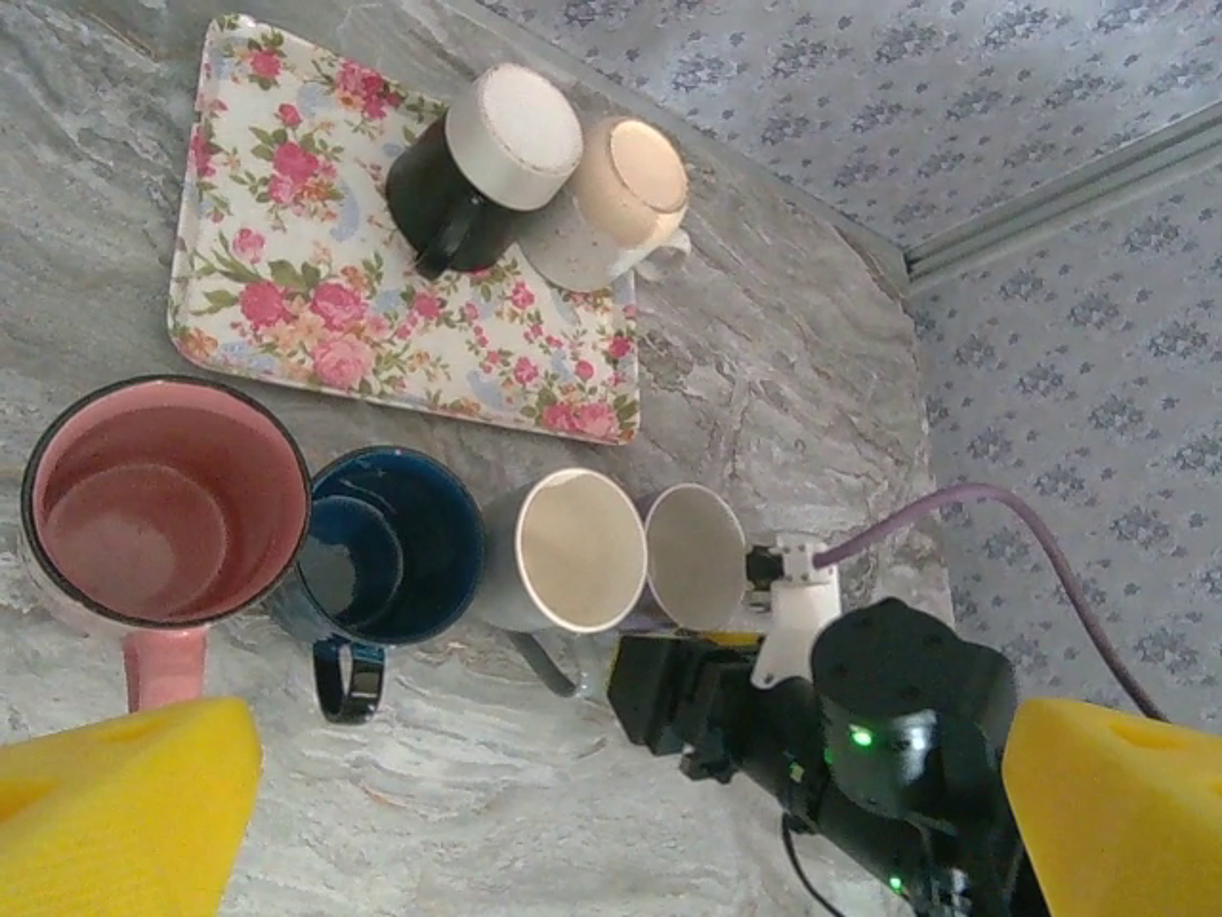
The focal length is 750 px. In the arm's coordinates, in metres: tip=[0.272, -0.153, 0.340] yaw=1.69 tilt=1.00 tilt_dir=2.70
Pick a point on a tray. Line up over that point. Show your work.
Tray: at (268, 249)
Going straight down, the gripper lands at: (171, 728)
Gap right in the image ~ 0.000 m
Gap up in the image ~ 0.247 m
Image right, in the arm's axes = (cos(yaw), sin(yaw)) = (cos(1.69), sin(1.69)) = (-0.119, 0.993)
Image up, in the arm's axes = (-sin(yaw), cos(yaw)) = (-0.993, -0.119)
Move = gap right * image right + gap up * image up = 0.000 * (-0.119, 0.993) + 0.247 * (-0.993, -0.119) = (-0.245, -0.029) m
Goal = tip + move = (0.272, -0.153) + (-0.245, -0.029) = (0.027, -0.182) m
Distance to move = sqrt((-0.245)**2 + (-0.029)**2) = 0.247 m
Already lined up (within 0.02 m)? 0.247 >= 0.02, so no
